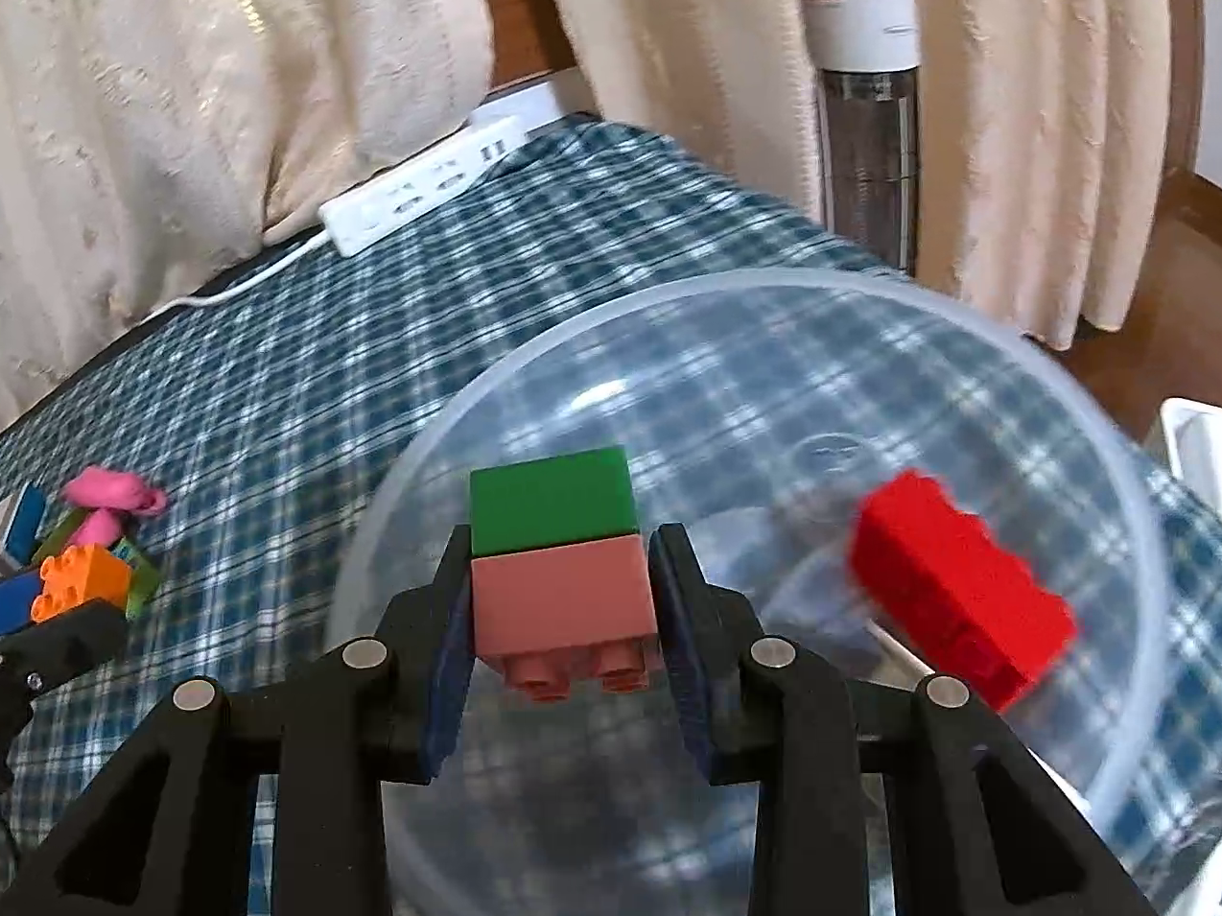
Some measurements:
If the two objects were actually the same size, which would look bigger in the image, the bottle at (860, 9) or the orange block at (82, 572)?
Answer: the orange block
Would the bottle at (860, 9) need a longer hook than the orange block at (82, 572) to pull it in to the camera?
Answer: yes
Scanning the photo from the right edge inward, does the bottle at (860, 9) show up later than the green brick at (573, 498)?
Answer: no
